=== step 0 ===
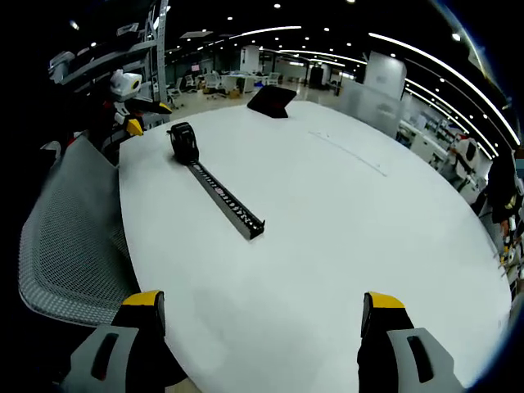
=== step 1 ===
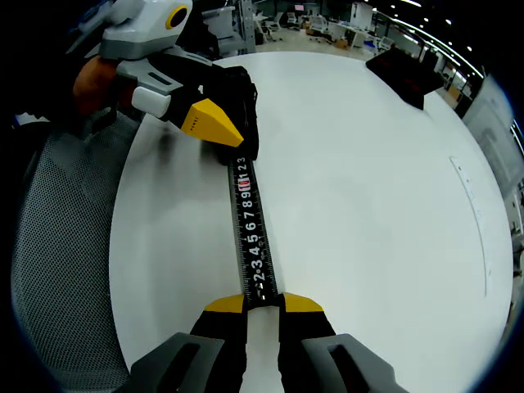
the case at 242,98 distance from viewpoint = 138 mm
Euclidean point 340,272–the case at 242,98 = 178 mm
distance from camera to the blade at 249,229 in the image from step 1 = 132 mm
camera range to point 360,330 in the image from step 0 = 145 mm
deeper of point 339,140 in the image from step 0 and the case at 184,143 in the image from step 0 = point 339,140 in the image from step 0
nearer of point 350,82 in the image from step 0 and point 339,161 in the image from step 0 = point 339,161 in the image from step 0
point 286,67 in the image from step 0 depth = 4324 mm
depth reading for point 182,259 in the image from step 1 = 137 mm
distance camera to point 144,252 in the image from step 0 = 194 mm
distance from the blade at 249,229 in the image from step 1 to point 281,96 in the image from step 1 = 221 mm
